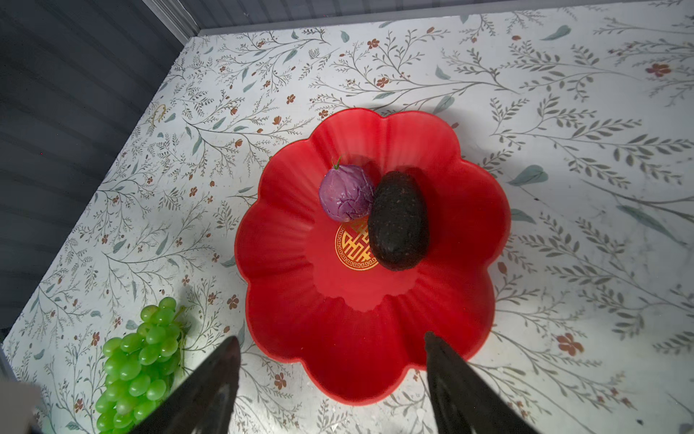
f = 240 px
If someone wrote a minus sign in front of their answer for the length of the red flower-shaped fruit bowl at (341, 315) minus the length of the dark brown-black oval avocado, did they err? Yes.
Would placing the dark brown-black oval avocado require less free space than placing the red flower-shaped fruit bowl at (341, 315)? Yes.
